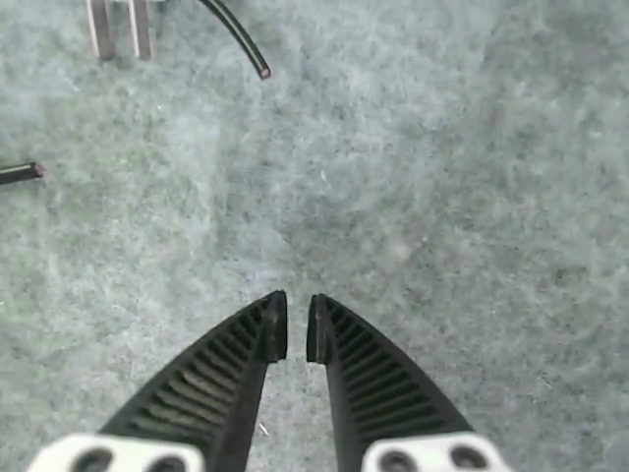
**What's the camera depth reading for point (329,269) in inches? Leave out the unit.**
5.3

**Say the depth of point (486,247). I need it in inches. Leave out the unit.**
5.3

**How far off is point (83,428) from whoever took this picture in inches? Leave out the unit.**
5.5

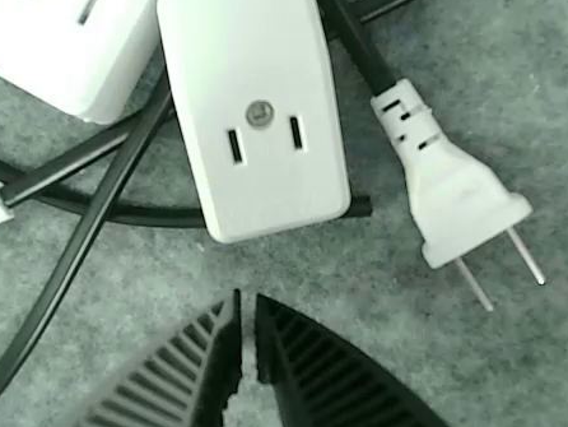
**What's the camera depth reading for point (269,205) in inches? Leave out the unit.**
4.4

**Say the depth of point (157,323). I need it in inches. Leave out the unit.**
5.7

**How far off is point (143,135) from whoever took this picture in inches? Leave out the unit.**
5.1

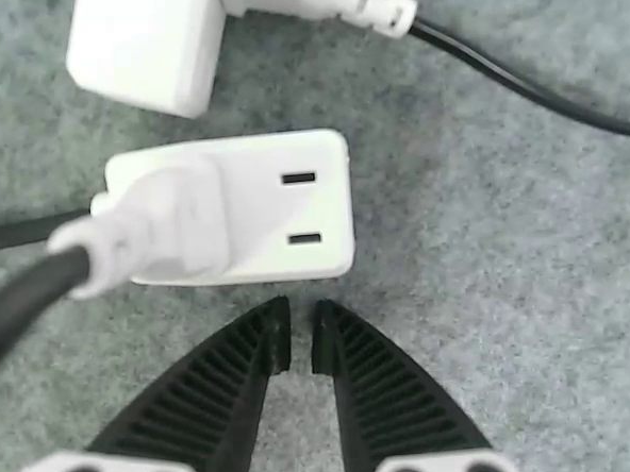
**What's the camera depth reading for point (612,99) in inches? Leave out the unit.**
4.4

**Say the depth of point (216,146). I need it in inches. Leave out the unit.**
3.8

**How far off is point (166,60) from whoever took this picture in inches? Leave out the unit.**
3.3

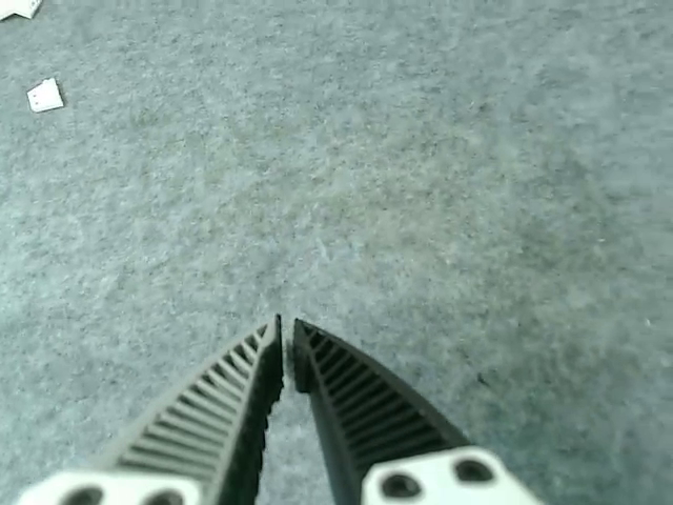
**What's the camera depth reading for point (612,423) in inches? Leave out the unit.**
6.0

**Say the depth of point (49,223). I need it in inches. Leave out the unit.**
9.7

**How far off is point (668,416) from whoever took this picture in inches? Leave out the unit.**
5.9

